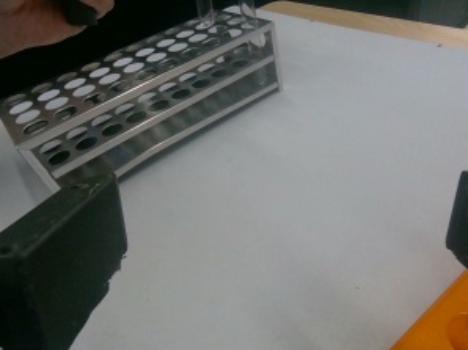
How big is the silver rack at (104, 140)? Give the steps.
Real size ≈ 24.1 cm
Opposite edges: (22, 154), (276, 45)
Size in the image = sqrt((276 - 22)^2 + (154 - 45)^2) = 276 px
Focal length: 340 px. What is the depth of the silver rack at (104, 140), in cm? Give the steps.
Distance from the camera = focal length * real size / size in the image = 340 * 24.1 / 276 = 29.7 cm
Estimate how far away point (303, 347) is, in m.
0.176
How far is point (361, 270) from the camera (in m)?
0.202
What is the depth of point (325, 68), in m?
0.394
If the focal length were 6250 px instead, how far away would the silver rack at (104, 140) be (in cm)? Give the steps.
Distance from the camera = focal length * real size / size in the image = 6250 * 24.1 / 276 = 545.7 cm
